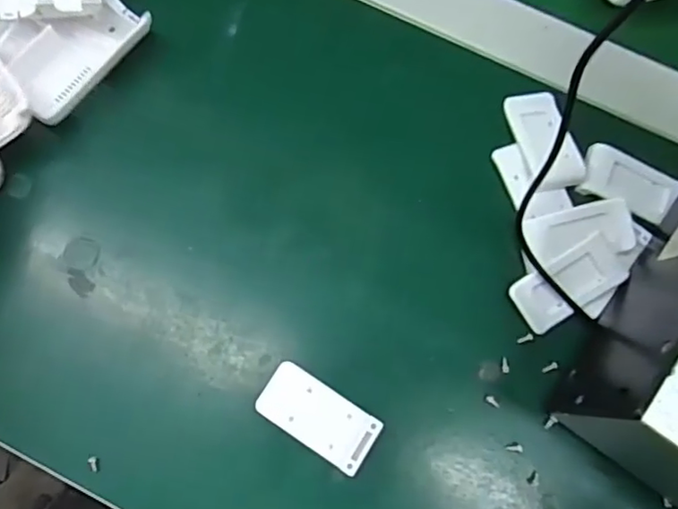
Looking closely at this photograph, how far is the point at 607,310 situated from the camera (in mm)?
295

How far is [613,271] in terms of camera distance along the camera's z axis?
0.296m

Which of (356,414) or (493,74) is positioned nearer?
(356,414)

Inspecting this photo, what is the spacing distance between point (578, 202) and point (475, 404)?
0.380 feet

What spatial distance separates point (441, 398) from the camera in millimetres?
295

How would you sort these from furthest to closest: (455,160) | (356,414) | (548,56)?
1. (548,56)
2. (455,160)
3. (356,414)

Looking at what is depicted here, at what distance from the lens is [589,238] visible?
292 millimetres

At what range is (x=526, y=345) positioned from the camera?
0.961ft

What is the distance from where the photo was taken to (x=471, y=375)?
29.0 centimetres

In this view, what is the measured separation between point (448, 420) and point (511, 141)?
0.150 meters

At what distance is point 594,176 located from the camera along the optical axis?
31.2cm

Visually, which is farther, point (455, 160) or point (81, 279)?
point (455, 160)

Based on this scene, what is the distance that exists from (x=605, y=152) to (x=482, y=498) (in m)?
0.187

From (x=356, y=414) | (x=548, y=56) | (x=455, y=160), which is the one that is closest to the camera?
(x=356, y=414)

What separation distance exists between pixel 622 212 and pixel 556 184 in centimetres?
3.4

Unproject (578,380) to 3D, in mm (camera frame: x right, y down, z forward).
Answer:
(113, 60, 285)

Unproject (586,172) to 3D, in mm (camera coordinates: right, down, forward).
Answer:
(127, -42, 310)

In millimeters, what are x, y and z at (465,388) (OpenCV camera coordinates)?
(62, 67, 291)

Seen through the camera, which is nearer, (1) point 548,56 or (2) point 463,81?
(2) point 463,81

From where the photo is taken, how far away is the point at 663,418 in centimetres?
21.1

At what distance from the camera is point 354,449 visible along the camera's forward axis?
26.7 cm

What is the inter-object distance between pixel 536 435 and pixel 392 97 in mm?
194

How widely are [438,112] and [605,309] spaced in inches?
5.28
